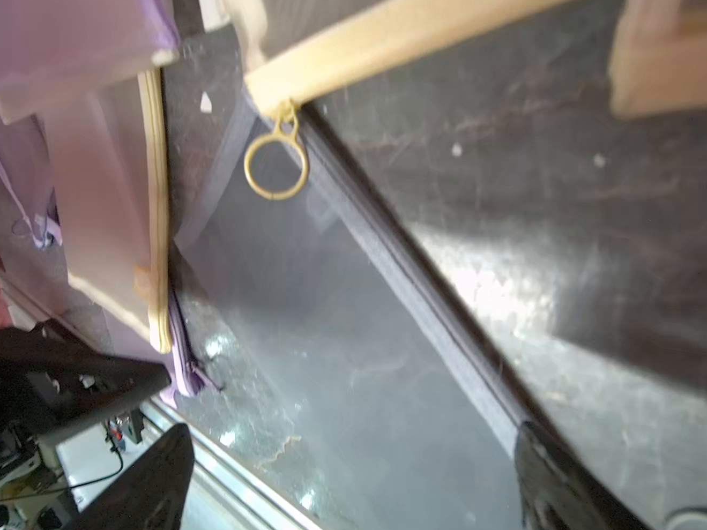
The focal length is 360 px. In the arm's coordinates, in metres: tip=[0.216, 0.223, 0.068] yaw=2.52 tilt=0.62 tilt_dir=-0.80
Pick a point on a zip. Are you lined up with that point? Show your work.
Zip: at (425, 290)
Going straight down, the gripper lands at: (438, 336)
Gap right in the image ~ -0.007 m
Gap up in the image ~ 0.017 m
Image right, in the arm's axes = (cos(yaw), sin(yaw)) = (cos(2.52), sin(2.52)) = (-0.813, 0.582)
Image up, in the arm's axes = (-sin(yaw), cos(yaw)) = (-0.582, -0.813)
Move = gap right * image right + gap up * image up = -0.007 * (-0.813, 0.582) + 0.017 * (-0.582, -0.813) = (-0.004, -0.018) m
Goal = tip + move = (0.216, 0.223) + (-0.004, -0.018) = (0.212, 0.205) m
Distance to move = sqrt((-0.004)**2 + (-0.018)**2) = 0.018 m
Lined up (within 0.02 m)? 0.018 < 0.02, so yes
